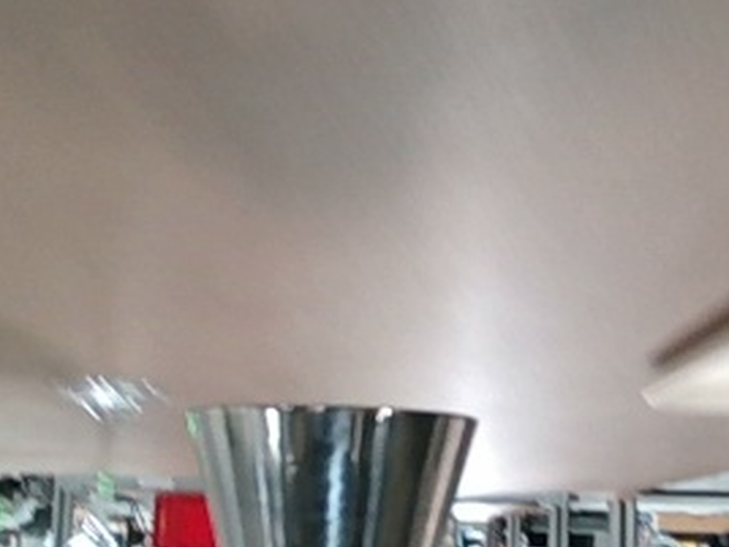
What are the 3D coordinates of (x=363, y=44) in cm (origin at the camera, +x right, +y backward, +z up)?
(0.0, -17.0, 3.5)

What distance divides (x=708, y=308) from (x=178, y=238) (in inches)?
6.92

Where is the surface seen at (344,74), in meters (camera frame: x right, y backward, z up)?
(-0.003, -0.181, 0.033)

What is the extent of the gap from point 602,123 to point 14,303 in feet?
0.820

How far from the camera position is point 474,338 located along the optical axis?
410mm

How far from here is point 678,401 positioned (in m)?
0.468

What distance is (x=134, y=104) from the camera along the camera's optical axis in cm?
19.7

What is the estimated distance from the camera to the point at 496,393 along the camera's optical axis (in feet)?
1.845

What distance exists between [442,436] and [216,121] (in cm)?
9.0

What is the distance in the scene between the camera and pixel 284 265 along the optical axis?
30.9 cm

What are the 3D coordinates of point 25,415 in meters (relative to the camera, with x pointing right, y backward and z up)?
(-0.251, -0.780, -0.106)

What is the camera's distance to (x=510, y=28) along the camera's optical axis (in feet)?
0.533

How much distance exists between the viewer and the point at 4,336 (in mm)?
443

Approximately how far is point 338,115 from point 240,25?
0.036 meters

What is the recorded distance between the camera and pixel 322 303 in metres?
0.358

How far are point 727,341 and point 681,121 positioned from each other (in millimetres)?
173

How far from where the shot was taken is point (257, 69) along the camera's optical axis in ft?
0.591
